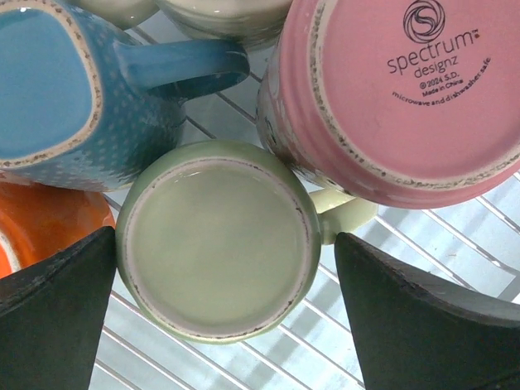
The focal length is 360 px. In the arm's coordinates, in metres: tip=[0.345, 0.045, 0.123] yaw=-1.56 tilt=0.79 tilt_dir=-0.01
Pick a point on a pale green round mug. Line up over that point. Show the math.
Pale green round mug: pixel (212, 281)
Spot straight below the gripper: (230, 242)
Error right in the image ≈ -0.007 m
Error up in the image ≈ -0.010 m
Image right, in the arm's axes = (cos(yaw), sin(yaw)) = (cos(-1.56), sin(-1.56)) = (0.011, -1.000)
Image up, in the arm's axes = (-sin(yaw), cos(yaw)) = (1.000, 0.011)
Move = error right × image right + error up × image up = -0.007 × (0.011, -1.000) + (-0.010) × (1.000, 0.011) = (-0.010, 0.007) m
Goal = tip + move = (0.345, 0.045) + (-0.010, 0.007) = (0.335, 0.052) m
Length of the move = √((-0.010)² + 0.007²) = 0.012 m
Lined up before the move (within 0.02 m)? 0.012 < 0.02, so yes
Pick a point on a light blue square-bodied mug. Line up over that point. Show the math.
Light blue square-bodied mug: pixel (38, 91)
Spot straight below the gripper: (230, 242)
Error right in the image ≈ -0.059 m
Error up in the image ≈ 0.056 m
Image right, in the arm's axes = (cos(yaw), sin(yaw)) = (cos(-1.56), sin(-1.56)) = (0.011, -1.000)
Image up, in the arm's axes = (-sin(yaw), cos(yaw)) = (1.000, 0.011)
Move = error right × image right + error up × image up = -0.059 × (0.011, -1.000) + 0.056 × (1.000, 0.011) = (0.055, 0.060) m
Goal = tip + move = (0.345, 0.045) + (0.055, 0.060) = (0.400, 0.105) m
Length of the move = √(0.055² + 0.060²) = 0.081 m
Lined up before the move (within 0.02 m)? 0.081 ≥ 0.02, so no
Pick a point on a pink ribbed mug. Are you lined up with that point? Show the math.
Pink ribbed mug: pixel (419, 91)
Spot straight below the gripper: (230, 242)
Error right in the image ≈ 0.055 m
Error up in the image ≈ 0.052 m
Image right, in the arm's axes = (cos(yaw), sin(yaw)) = (cos(-1.56), sin(-1.56)) = (0.011, -1.000)
Image up, in the arm's axes = (-sin(yaw), cos(yaw)) = (1.000, 0.011)
Move = error right × image right + error up × image up = 0.055 × (0.011, -1.000) + 0.052 × (1.000, 0.011) = (0.053, -0.054) m
Goal = tip + move = (0.345, 0.045) + (0.053, -0.054) = (0.398, -0.009) m
Length of the move = √(0.053² + (-0.054)²) = 0.076 m
Lined up (within 0.02 m)? 0.076 ≥ 0.02, so no
